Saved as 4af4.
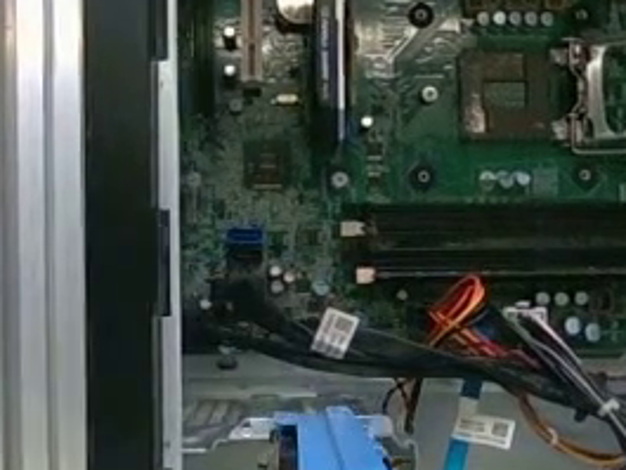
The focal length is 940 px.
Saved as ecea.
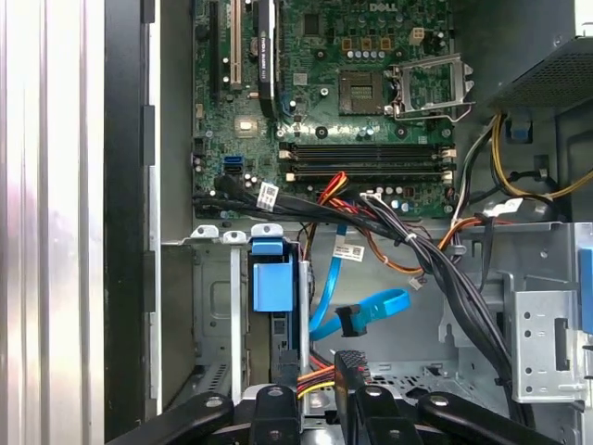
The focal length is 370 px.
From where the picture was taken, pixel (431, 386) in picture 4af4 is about 442mm away.
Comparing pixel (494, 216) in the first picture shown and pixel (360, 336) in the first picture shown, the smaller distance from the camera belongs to pixel (360, 336) in the first picture shown.
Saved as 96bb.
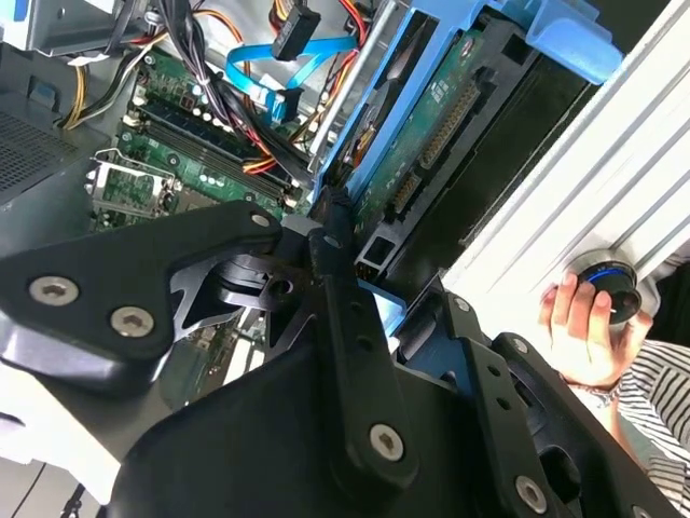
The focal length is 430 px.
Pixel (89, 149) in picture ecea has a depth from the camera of 361mm.
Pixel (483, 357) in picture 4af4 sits 370mm from the camera.
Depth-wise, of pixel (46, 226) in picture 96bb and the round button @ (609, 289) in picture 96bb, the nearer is pixel (46, 226) in picture 96bb.
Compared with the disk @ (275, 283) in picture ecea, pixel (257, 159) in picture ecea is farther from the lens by 142mm.
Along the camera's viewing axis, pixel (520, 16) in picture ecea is 257mm out.
